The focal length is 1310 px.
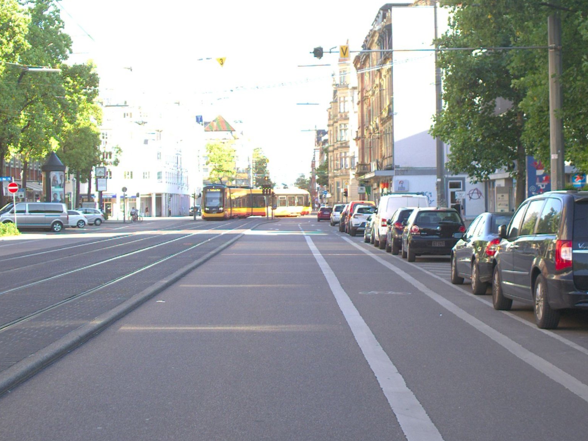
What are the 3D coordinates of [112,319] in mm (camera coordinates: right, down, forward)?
(-2258, 1230, 16310)

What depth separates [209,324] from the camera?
16673mm

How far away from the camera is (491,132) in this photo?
50.4m

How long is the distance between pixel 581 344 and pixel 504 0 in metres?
19.9

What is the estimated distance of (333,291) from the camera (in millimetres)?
23258

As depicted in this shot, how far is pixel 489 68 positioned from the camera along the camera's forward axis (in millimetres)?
49423

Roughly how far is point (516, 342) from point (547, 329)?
5.43 ft

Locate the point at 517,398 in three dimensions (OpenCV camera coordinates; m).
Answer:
(1.82, 1.44, 10.72)

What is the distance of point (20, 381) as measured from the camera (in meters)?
10.7

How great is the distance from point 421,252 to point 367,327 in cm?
1885

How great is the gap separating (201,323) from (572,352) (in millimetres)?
4998

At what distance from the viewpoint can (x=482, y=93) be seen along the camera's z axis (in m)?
49.0

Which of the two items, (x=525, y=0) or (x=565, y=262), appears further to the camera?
(x=525, y=0)

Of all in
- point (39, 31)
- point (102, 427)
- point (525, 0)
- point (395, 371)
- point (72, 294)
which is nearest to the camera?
point (102, 427)

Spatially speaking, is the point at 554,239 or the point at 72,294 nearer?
the point at 554,239

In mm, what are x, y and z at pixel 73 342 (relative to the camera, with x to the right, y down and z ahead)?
(-2313, 1271, 13701)

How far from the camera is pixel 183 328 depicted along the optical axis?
1620 centimetres

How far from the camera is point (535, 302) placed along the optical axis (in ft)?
58.0

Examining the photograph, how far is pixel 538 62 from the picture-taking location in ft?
132

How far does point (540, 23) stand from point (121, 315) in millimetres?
26053

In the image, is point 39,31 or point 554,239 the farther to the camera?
point 39,31

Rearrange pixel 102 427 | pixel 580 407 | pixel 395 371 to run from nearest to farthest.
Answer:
pixel 102 427 < pixel 580 407 < pixel 395 371

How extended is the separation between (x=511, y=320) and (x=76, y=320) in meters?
5.99
